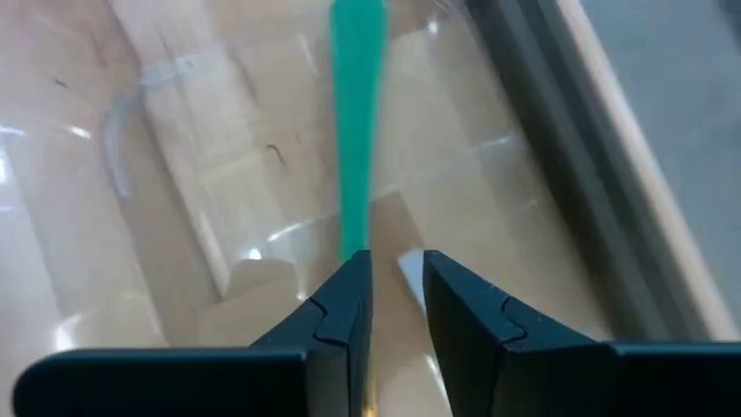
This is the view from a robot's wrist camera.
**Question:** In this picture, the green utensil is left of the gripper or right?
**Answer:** Left

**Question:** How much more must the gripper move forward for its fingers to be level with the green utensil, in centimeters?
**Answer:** 5.3 centimeters

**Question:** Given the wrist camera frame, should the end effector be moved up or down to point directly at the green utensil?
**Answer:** Up

